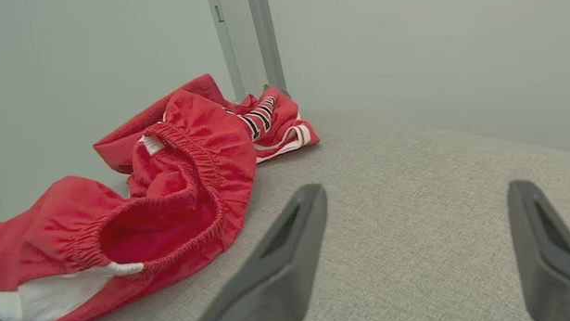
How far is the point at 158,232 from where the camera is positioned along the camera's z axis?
1.169ft

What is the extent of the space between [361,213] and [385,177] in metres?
0.06

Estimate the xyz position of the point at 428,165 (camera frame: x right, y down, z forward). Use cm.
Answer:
(13.4, 0.5, 41.4)

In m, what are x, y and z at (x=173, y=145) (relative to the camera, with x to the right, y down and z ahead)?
(-0.086, -0.012, 0.400)

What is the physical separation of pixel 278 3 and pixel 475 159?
741 mm

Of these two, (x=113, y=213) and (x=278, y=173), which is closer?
(x=113, y=213)

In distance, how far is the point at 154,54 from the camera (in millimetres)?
966

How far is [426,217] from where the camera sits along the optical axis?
13.35 inches

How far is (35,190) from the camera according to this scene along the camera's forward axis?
0.89 meters

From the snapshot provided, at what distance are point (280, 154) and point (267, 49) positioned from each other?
665 millimetres

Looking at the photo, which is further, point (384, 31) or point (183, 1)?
point (183, 1)

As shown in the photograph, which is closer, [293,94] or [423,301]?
[423,301]

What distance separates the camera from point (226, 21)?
41.46 inches

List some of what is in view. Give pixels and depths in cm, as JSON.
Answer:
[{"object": "garment", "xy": [149, 199], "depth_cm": 33.7}]

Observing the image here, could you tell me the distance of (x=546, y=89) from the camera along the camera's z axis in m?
0.65

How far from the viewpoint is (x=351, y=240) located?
33.8 centimetres

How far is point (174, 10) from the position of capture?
38.41 inches

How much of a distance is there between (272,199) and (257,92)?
0.75 m
